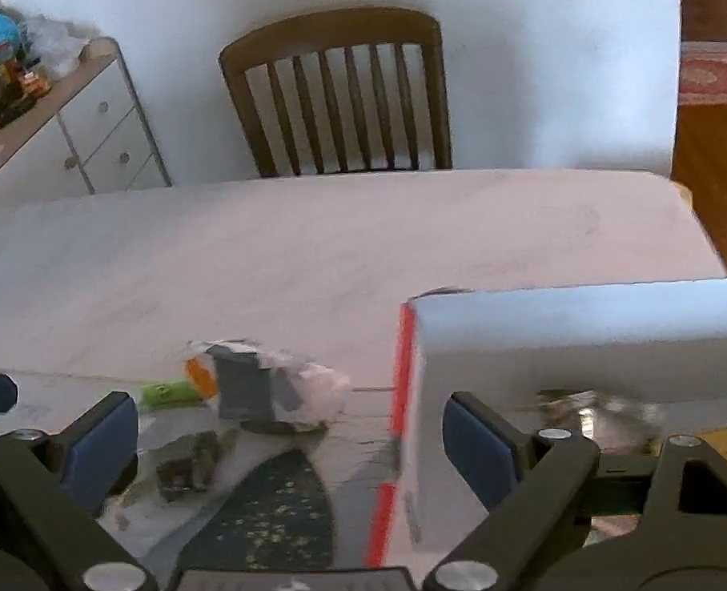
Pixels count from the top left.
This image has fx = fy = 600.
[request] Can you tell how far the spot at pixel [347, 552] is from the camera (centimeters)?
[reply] Approximately 33.9 centimeters
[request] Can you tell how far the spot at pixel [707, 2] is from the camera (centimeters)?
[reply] Approximately 230.2 centimeters
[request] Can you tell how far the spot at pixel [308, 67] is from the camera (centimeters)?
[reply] Approximately 115.9 centimeters
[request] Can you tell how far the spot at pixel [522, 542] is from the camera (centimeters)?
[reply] Approximately 6.5 centimeters
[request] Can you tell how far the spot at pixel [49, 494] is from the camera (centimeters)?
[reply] Approximately 6.7 centimeters
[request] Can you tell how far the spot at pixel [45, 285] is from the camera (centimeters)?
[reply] Approximately 60.0 centimeters
